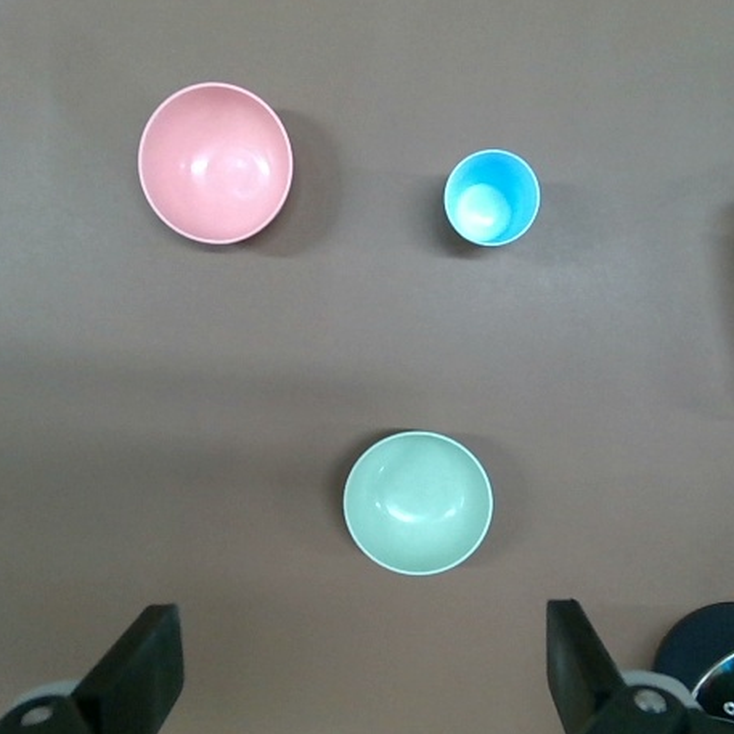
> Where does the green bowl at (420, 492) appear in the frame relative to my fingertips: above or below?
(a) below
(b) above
b
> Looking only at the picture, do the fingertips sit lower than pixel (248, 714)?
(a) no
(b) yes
a
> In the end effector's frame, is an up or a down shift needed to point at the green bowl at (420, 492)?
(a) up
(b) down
b
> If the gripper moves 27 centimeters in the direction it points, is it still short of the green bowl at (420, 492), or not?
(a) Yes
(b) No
a
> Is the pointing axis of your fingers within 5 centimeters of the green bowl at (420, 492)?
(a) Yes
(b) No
b
